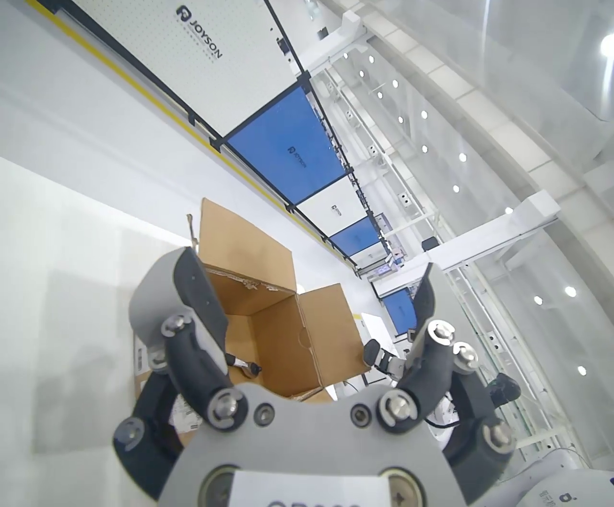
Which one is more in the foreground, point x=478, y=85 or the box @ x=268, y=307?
the box @ x=268, y=307

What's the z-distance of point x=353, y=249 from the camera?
4.99 m

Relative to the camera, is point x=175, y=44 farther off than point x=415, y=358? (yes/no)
yes

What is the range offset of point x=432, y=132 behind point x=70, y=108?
4.60 m

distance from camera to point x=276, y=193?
3.20 m

